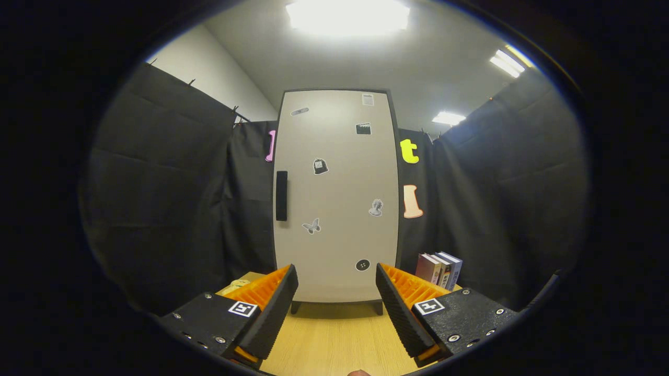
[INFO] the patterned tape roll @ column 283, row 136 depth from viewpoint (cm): not in this picture
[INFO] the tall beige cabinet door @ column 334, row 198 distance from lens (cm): 45.8
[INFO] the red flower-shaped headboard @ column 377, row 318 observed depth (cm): not in this picture
